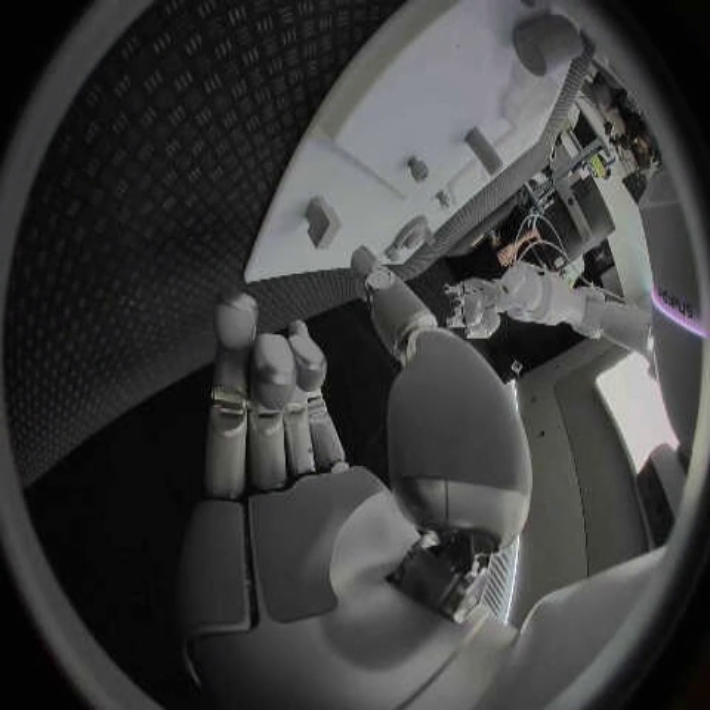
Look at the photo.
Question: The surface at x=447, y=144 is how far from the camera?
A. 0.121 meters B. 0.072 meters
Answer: A.

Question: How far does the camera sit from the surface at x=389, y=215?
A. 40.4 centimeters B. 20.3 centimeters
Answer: B.

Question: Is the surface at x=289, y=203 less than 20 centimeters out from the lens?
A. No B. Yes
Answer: B.

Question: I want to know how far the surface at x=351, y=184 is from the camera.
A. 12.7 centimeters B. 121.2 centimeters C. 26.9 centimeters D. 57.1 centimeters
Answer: A.

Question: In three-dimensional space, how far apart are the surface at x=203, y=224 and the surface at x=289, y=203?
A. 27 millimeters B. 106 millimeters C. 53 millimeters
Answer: C.

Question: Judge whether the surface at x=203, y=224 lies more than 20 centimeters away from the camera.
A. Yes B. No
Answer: B.

